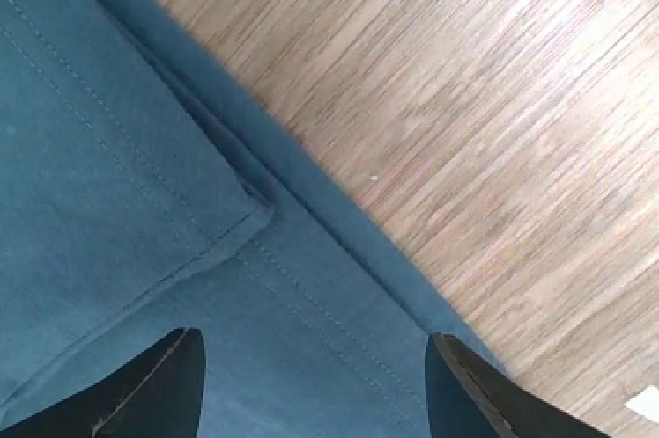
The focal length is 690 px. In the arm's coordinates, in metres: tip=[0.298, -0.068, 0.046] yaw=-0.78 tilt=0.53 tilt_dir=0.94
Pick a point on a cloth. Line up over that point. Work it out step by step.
Cloth: at (16, 180)
Where the gripper would land: (324, 288)
Gap right in the picture ~ -0.078 m
Gap up in the picture ~ 0.029 m
Picture right, in the arm's axes = (cos(yaw), sin(yaw)) = (cos(-0.78), sin(-0.78)) = (0.711, -0.703)
Picture up, in the arm's axes = (-sin(yaw), cos(yaw)) = (0.703, 0.711)
Move = gap right * picture right + gap up * picture up = -0.078 * (0.711, -0.703) + 0.029 * (0.703, 0.711) = (-0.035, 0.075) m
New position = tip + move = (0.298, -0.068) + (-0.035, 0.075) = (0.263, 0.007) m
Length of the move = sqrt((-0.035)**2 + 0.075**2) = 0.083 m
Already lined up (within 0.02 m)? 0.083 >= 0.02, so no
